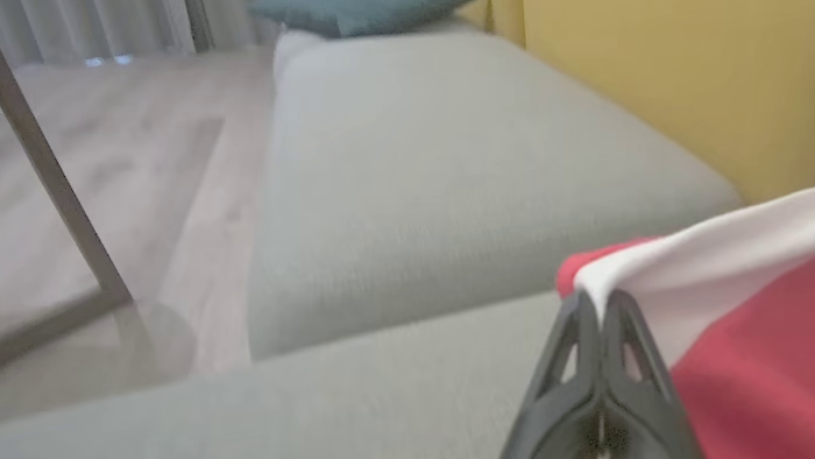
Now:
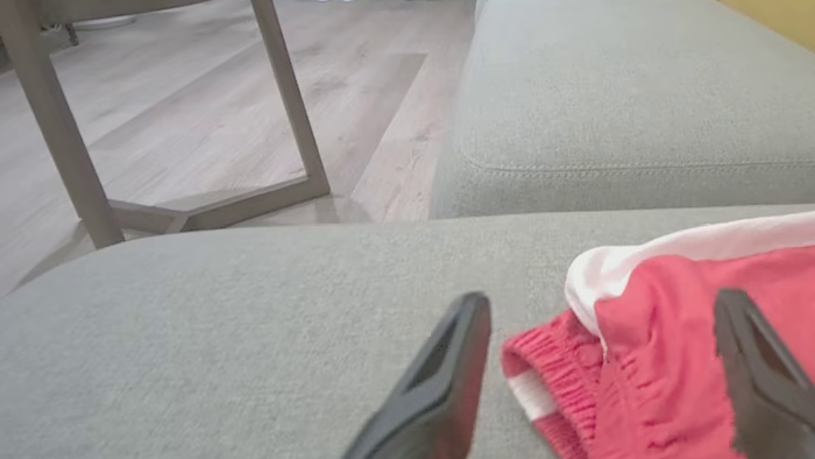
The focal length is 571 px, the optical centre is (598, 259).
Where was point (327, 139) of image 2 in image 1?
[120, 235]
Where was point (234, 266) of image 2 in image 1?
out of view
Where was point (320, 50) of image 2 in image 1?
[97, 126]
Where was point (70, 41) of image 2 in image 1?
out of view
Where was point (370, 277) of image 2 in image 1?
out of view
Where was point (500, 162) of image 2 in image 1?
[317, 276]
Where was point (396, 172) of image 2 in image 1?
[209, 263]
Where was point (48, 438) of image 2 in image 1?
out of view
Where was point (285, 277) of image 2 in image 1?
out of view
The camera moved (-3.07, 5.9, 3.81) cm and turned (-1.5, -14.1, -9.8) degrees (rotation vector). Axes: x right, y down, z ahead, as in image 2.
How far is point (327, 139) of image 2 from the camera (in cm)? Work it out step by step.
Same point in image 1: (120, 235)
Lens distortion: too large to triangulate
Depth ≈ 143.5 cm
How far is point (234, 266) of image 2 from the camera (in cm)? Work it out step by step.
Same point in image 1: out of view, so can't triangulate
Depth ≈ 32.2 cm
